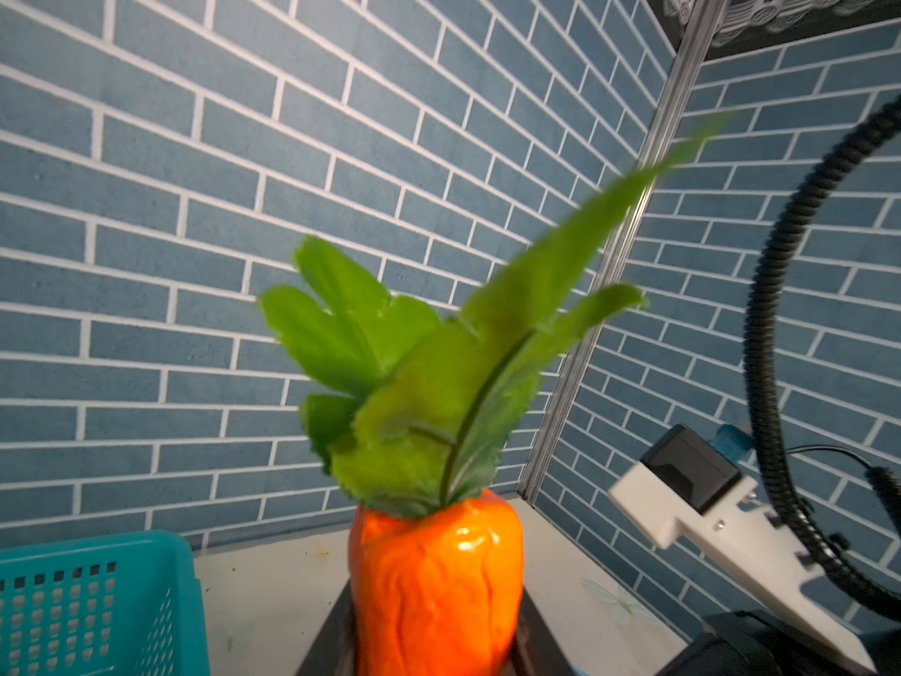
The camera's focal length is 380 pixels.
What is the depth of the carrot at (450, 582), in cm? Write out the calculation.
True size ≈ 3.2 cm
Edges: (352, 582), (523, 582)
Size in the image = 523 − 352 = 171 px
Depth = focal length × true size / size in the image = 380 × 3.2 / 171 = 7.1 cm
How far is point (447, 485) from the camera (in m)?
0.068
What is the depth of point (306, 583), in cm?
46.8
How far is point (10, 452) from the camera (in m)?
0.350
